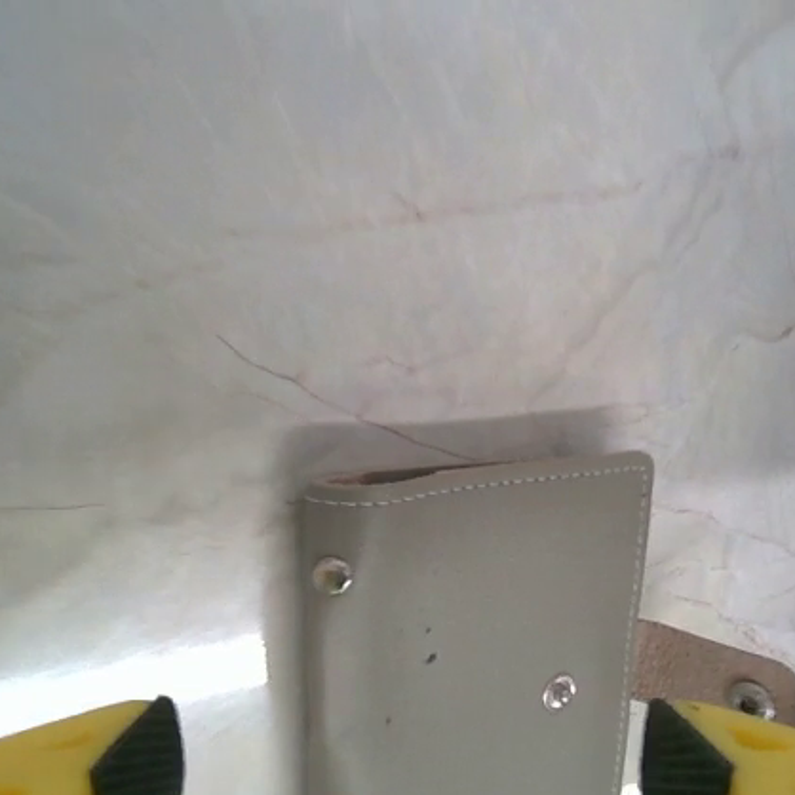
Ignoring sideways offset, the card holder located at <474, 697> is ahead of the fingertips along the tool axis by 5 cm.
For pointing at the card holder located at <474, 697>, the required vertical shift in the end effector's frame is down.
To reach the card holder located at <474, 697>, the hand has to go right.
